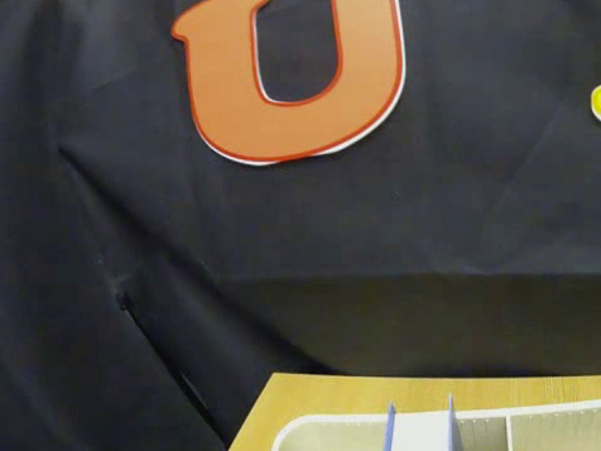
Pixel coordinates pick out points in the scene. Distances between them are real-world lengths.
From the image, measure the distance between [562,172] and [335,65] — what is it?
0.847 ft

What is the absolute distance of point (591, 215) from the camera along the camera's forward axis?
1.050 feet

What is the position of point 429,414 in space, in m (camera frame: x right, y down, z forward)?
(0.062, 0.109, 0.173)

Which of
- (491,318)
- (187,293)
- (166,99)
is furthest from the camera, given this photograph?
(187,293)

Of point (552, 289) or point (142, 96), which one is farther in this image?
point (142, 96)

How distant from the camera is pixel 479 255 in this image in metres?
0.388

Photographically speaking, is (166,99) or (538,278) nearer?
(538,278)

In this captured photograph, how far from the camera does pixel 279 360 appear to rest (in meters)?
0.604

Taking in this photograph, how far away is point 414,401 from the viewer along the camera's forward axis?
45.6cm

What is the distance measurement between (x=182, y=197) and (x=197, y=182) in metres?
0.035

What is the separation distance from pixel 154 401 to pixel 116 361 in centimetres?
11.3

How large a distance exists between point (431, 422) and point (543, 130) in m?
0.315

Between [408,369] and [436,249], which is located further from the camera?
[408,369]

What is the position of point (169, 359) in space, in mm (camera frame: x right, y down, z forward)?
(-258, 255, 684)

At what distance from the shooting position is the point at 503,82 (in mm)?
325

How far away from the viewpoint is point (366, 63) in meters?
0.373

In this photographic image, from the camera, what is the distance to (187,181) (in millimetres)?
507

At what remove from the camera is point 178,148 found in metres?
0.495

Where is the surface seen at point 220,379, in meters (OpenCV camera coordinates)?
(-0.163, 0.301, 0.677)

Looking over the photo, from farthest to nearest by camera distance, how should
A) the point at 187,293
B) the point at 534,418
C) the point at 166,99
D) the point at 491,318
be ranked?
the point at 187,293 > the point at 166,99 > the point at 491,318 > the point at 534,418

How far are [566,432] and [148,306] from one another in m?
0.631

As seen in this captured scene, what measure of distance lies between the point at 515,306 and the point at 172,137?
0.481 meters

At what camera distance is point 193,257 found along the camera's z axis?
55.2cm
